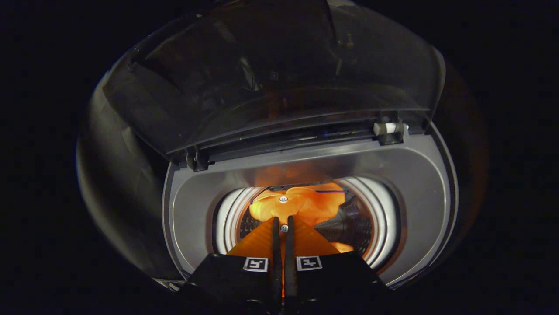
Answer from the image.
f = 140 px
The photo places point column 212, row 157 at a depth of 16 centimeters.
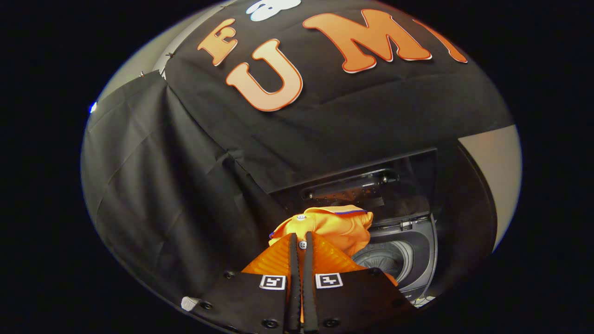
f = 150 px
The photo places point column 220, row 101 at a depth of 56 centimeters.
